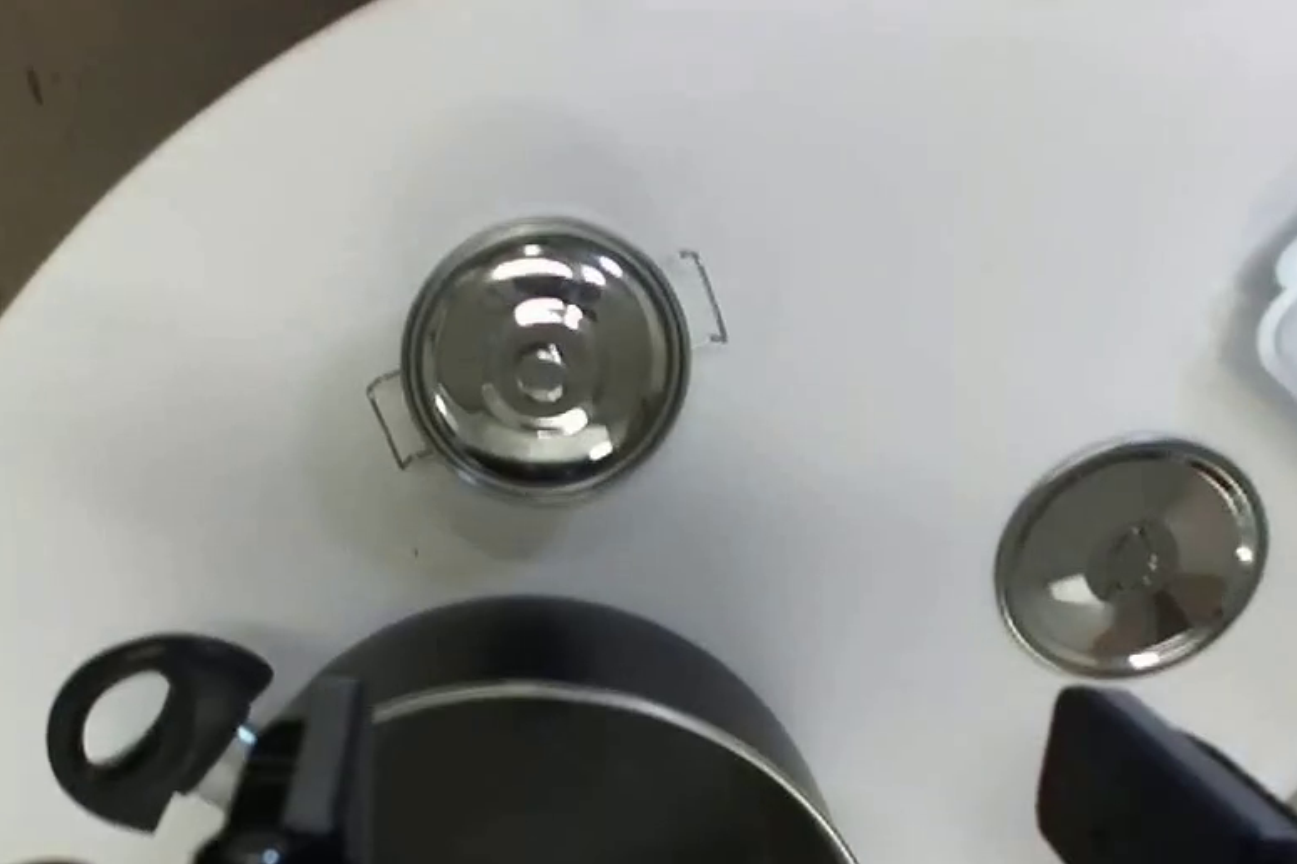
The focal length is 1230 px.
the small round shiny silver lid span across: 9.7 centimeters
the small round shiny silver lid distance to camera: 41.1 centimeters
